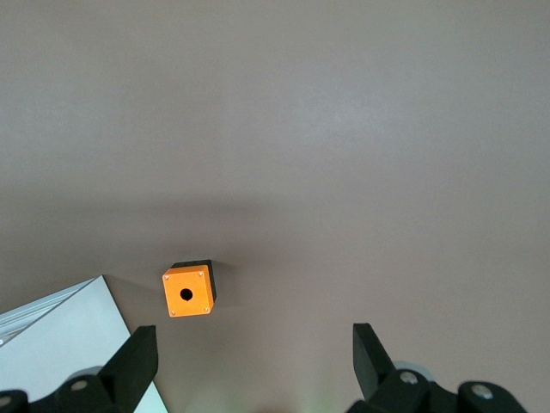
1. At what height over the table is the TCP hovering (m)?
0.439m
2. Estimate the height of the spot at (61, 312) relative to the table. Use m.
0.141m
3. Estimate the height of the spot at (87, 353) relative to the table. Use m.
0.131m
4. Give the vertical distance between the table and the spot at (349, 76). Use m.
0.000m
